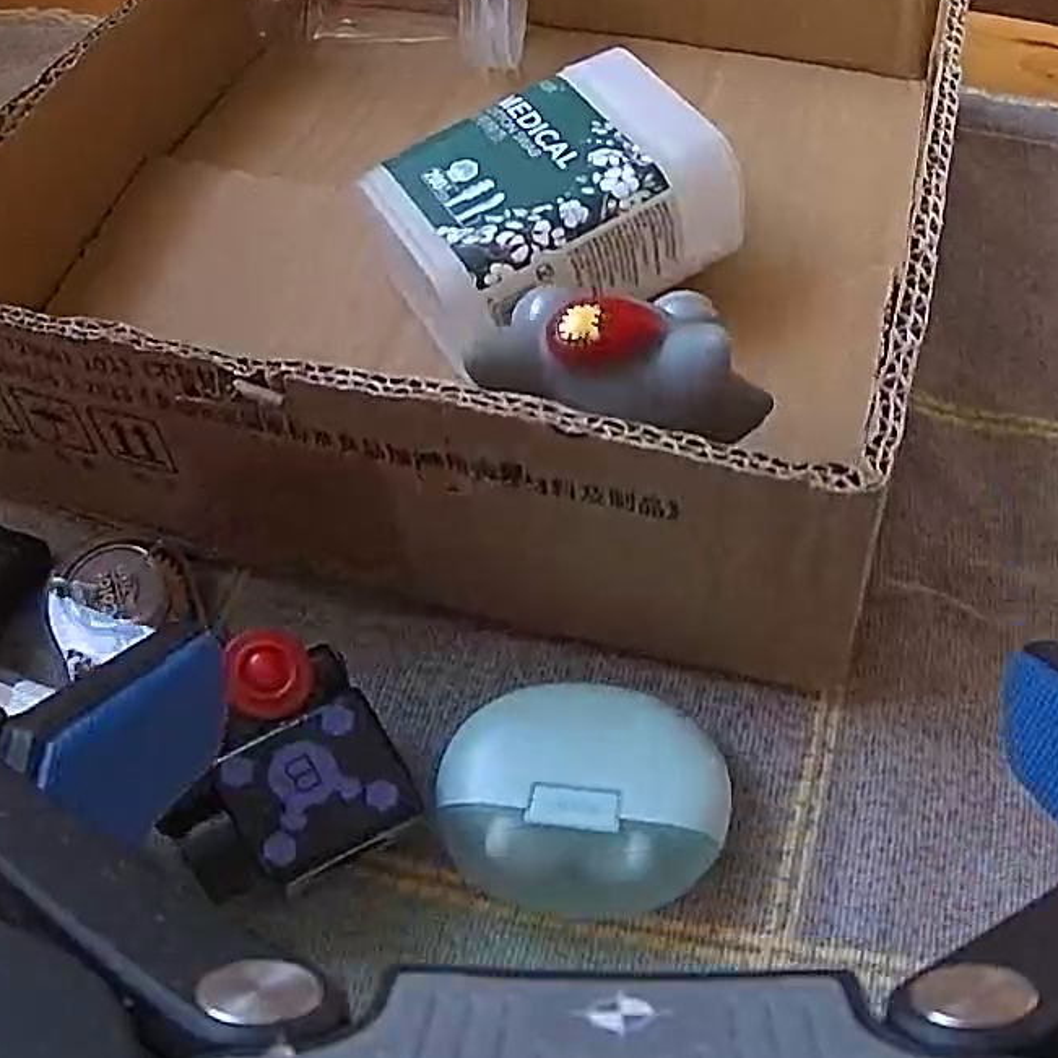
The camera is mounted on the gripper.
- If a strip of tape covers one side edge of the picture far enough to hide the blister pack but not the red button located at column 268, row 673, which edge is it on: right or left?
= left
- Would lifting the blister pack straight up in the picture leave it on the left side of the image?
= yes
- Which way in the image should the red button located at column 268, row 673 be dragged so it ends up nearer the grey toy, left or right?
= right
